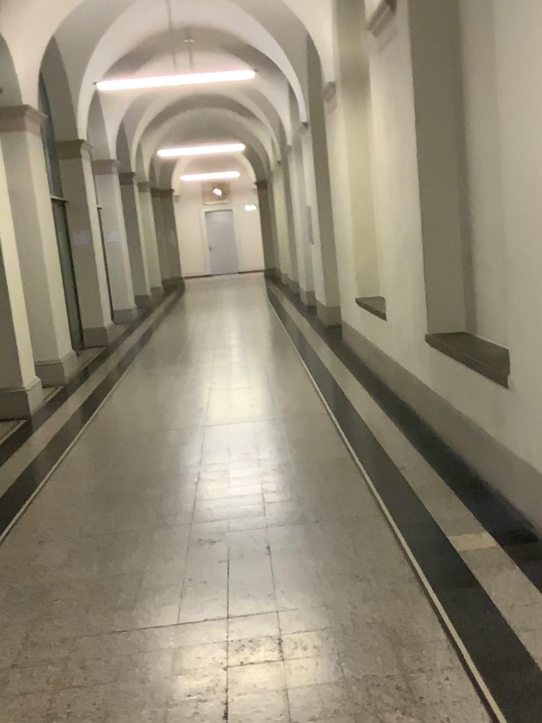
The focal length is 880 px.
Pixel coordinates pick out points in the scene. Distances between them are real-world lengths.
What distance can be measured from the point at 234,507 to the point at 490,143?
2.34m

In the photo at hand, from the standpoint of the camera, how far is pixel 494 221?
4315 millimetres

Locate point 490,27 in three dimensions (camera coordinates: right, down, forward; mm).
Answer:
(1036, -1574, 4109)

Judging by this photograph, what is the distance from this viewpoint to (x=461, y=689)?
9.13 feet

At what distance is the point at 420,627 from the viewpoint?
3.25m

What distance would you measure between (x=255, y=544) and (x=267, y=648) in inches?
42.0

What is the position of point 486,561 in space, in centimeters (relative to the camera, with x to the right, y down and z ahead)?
(93, 86, 376)

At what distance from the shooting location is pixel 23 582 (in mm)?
4100

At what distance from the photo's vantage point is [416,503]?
4661mm

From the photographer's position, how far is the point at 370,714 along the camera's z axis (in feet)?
8.88

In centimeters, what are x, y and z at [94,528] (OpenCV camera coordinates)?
(-95, 89, 473)

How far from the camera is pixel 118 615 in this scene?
11.9ft

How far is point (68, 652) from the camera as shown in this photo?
11.0 feet

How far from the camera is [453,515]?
14.4 ft
